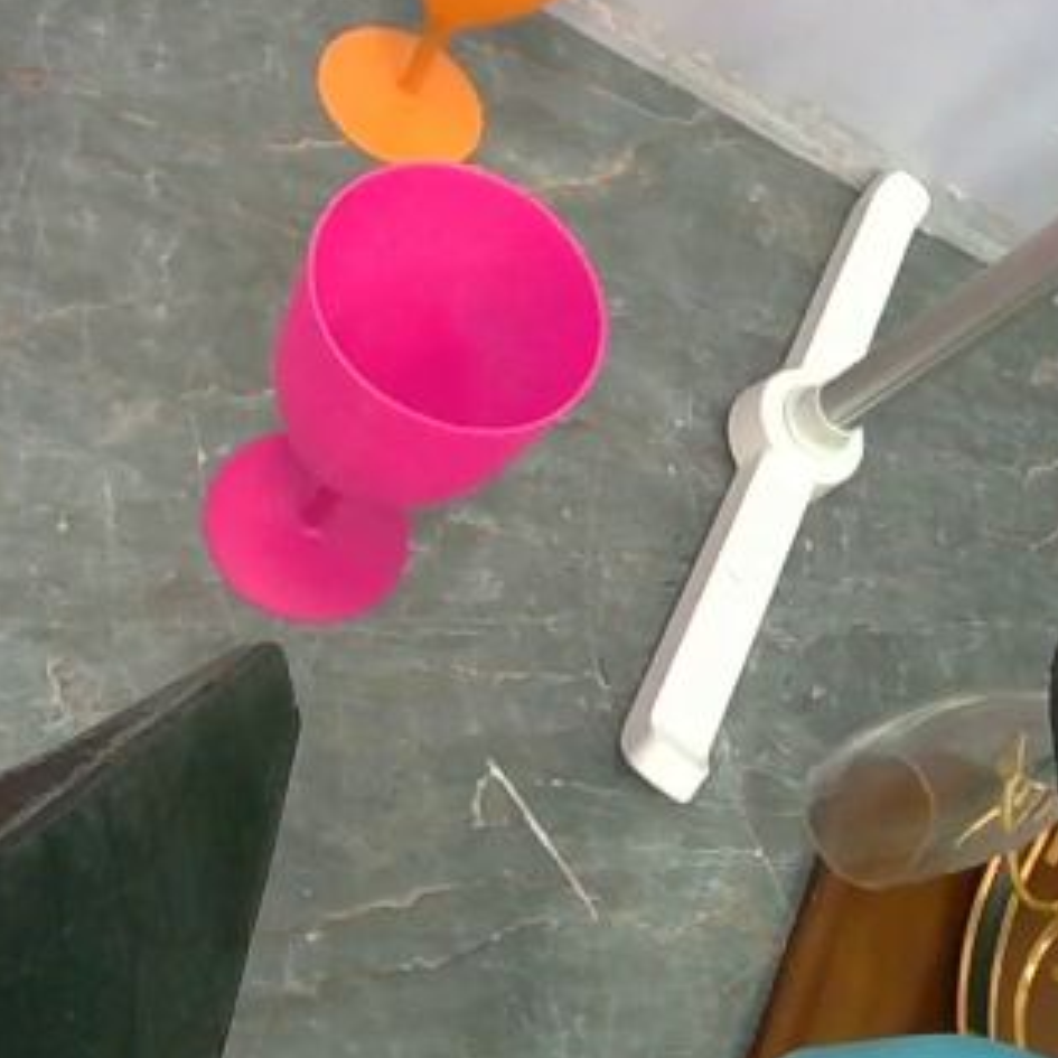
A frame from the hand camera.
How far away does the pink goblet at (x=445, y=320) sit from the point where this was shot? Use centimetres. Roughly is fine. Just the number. 41
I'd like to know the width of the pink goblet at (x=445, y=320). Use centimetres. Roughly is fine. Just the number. 7
